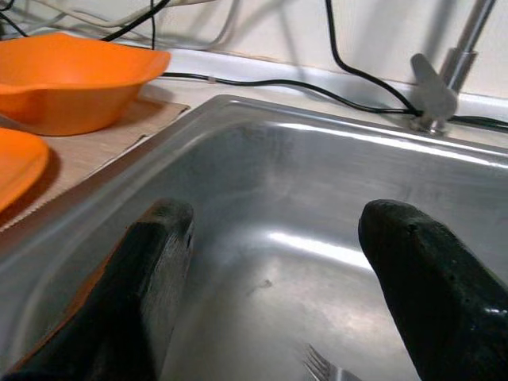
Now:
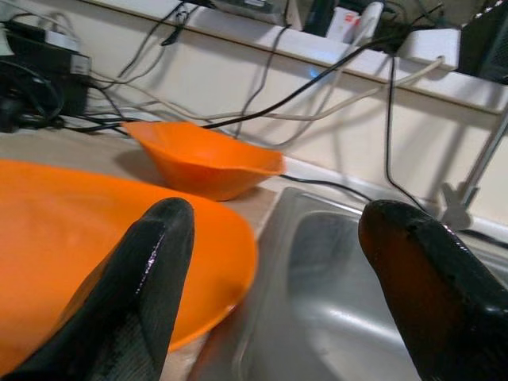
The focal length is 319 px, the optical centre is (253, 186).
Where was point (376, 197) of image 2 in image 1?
[343, 90]
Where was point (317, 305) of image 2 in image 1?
[268, 231]
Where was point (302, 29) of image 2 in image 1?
out of view
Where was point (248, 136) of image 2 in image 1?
[179, 37]
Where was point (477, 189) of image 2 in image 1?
[474, 55]
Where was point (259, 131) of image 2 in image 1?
[190, 28]
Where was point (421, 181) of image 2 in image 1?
[401, 58]
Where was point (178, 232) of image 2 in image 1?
on the gripper
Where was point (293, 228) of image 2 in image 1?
[181, 152]
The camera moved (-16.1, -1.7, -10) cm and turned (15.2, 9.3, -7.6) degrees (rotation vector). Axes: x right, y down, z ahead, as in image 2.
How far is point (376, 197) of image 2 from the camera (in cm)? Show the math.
In image 1: (343, 90)
Lens distortion: small
Without the rotation = (343, 90) rotated by (-15.2, -9.3, 7.6) degrees = (292, 187)
Shift in x = 292 − 376 = -84 px
Pixels from centre = 292 − 253 = 39 px
Depth = (focal length × move right − pixels from centre × move ahead) / shift = (319 × (-16.1) − 39 × (-10)) / (-84) = (-5135.9 − (-390)) / (-84) = -4745.9 / (-84) = 56.5 cm
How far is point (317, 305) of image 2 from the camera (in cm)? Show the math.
In image 1: (268, 231)
Lens distortion: small
Without the rotation = (268, 231) rotated by (-15.2, -9.3, 7.6) degrees = (202, 322)
Shift in x = 202 − 317 = -115 px
Pixels from centre = 202 − 253 = -51 px
Depth = (focal length × move right − pixels from centre × move ahead) / shift = (319 × (-16.1) − (-51) × (-10)) / (-115) = (-5135.9 − 510) / (-115) = -5645.9 / (-115) = 49.1 cm
